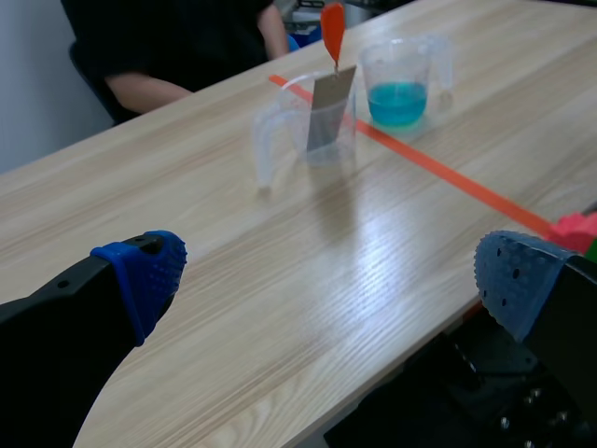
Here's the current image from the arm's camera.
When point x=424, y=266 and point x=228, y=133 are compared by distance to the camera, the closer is point x=424, y=266.
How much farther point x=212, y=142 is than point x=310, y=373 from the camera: 10.4 inches.
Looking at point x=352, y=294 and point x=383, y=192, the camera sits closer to point x=352, y=294.
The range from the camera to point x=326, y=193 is 16.7 inches.
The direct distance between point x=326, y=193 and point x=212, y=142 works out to 8.7 inches.
